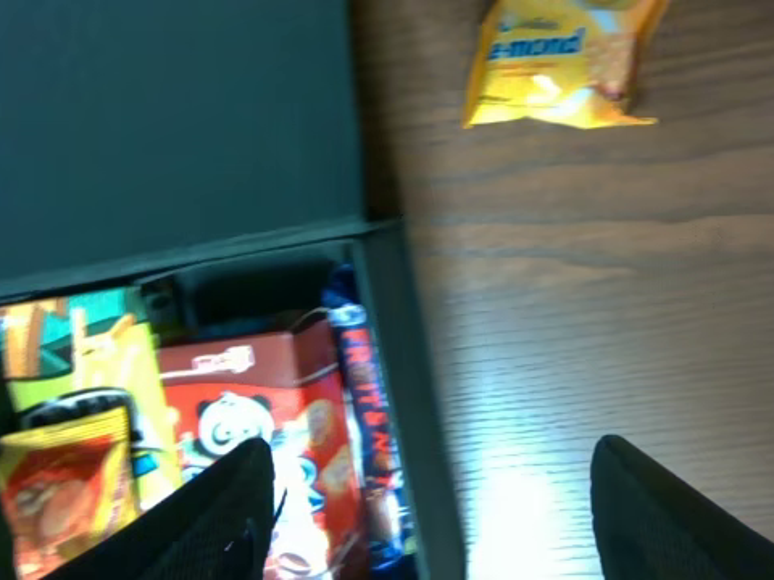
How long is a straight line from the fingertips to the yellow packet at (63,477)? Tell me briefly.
About 19.9 cm straight-line.
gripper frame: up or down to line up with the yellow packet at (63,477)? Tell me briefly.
Move down.
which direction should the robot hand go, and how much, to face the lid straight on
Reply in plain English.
10.0 cm to the left and 4.7 cm up to line up with the lid.
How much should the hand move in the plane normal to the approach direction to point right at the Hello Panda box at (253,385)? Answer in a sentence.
The gripper should go 6.9 cm to the left and 5.1 cm down.
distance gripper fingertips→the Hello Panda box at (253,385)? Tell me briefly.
approx 13.2 cm
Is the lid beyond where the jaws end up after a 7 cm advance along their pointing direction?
Yep.
